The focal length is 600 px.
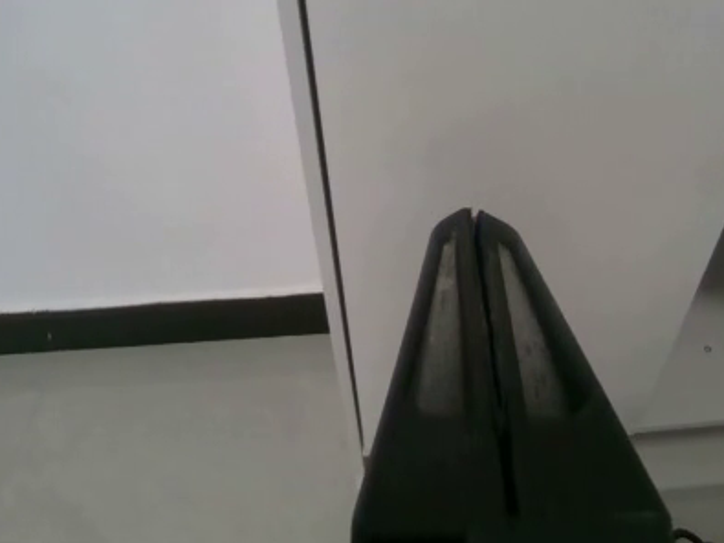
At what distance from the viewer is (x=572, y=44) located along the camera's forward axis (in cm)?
28.3

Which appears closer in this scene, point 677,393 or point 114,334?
point 677,393

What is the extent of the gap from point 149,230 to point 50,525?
34.9 centimetres

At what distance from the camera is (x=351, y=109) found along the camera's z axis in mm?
302

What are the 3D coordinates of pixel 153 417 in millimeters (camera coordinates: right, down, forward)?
(-261, 184, 790)

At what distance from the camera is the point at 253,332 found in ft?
2.790

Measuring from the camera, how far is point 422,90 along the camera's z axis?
0.974 ft

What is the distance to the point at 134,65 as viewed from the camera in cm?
60.3

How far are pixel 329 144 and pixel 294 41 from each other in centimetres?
5.8

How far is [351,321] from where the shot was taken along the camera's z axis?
0.413m

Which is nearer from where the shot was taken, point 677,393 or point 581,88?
point 581,88

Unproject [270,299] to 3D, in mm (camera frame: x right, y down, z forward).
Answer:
(-120, 38, 817)

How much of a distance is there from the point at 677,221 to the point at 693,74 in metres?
0.105

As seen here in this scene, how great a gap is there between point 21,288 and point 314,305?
1.210ft

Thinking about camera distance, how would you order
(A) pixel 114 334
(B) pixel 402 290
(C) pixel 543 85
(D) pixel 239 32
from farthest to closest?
(A) pixel 114 334 > (D) pixel 239 32 > (B) pixel 402 290 > (C) pixel 543 85

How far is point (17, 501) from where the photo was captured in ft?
2.411

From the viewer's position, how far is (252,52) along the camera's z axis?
593mm

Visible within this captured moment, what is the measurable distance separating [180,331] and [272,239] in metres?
0.205

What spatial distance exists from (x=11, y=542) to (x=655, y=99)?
30.54 inches

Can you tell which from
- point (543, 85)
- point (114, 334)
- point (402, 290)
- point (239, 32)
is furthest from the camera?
point (114, 334)

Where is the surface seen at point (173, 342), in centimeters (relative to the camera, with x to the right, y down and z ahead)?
(-25.8, 9.7, 86.0)

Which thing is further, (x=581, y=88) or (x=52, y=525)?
(x=52, y=525)

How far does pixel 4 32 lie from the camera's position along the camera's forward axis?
1.914ft
